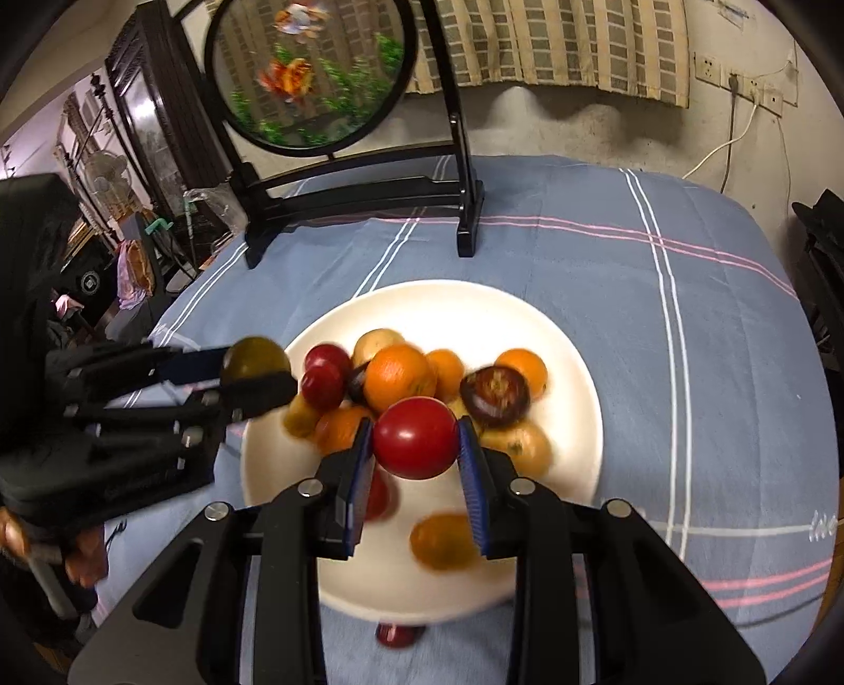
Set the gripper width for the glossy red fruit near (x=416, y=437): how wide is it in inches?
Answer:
Roughly 1.2 in.
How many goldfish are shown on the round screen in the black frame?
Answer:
Two
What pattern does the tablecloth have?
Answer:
It has thin white and pink lines crossing over a plain background.
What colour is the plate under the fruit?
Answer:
Creamy white
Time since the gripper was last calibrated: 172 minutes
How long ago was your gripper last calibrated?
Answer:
My gripper was last calibrated 172 minutes ago.
